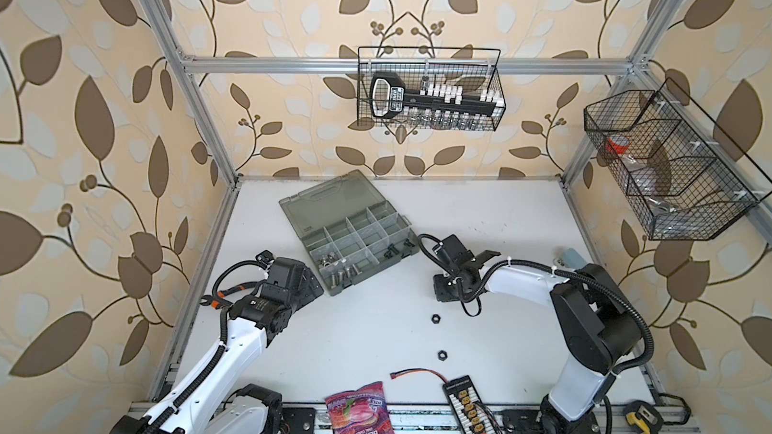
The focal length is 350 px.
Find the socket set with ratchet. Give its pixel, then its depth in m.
(425, 106), 0.850 m
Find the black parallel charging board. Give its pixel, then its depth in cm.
(476, 426), 73.6 cm
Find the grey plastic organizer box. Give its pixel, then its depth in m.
(348, 230), 1.082 m
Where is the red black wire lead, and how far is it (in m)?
(392, 374), 0.824 m
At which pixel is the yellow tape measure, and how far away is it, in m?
(636, 414), 0.745 m
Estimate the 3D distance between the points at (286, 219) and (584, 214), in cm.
98.3
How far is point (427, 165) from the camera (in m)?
1.230
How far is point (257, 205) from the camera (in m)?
1.168
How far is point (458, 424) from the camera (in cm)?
76.1
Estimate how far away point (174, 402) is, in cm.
43.0
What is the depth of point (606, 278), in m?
0.515
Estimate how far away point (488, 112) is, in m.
0.857
